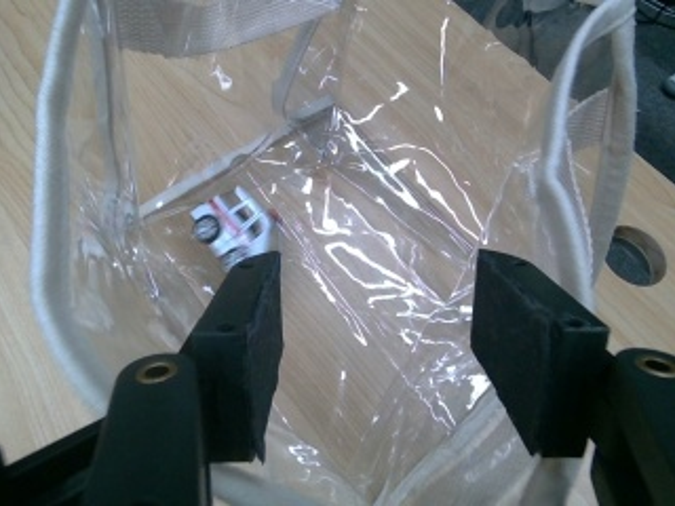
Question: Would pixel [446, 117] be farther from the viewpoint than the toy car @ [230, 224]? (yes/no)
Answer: yes

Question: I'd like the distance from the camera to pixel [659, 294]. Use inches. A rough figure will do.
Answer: I'd estimate 13 in.

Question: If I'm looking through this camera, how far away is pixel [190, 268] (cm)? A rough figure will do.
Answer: Looks like 30 cm.

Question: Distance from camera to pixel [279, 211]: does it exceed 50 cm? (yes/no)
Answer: no

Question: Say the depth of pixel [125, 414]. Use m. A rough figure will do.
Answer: Pixel [125, 414] sits about 0.06 m away.

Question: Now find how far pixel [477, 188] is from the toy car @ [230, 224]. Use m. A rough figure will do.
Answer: Best guess: 0.18 m.

